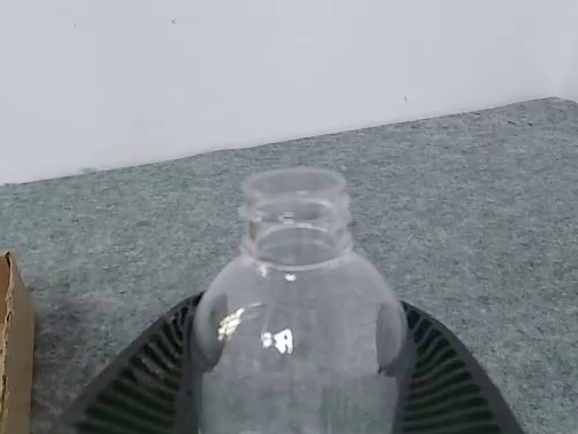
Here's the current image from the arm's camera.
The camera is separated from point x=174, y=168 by 50.1 centimeters.
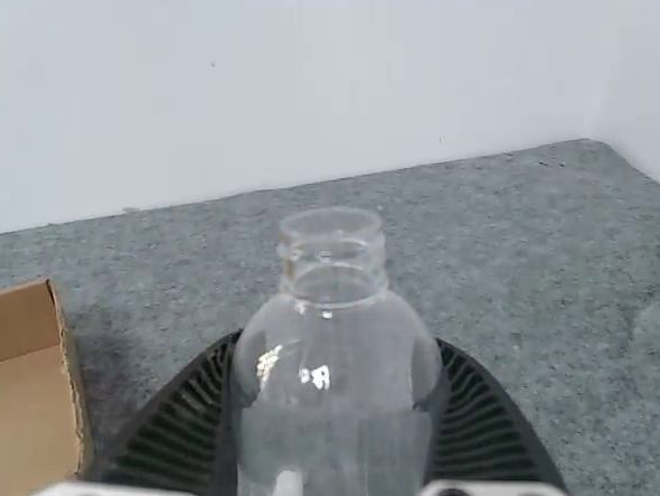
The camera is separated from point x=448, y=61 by 51.1 centimeters.
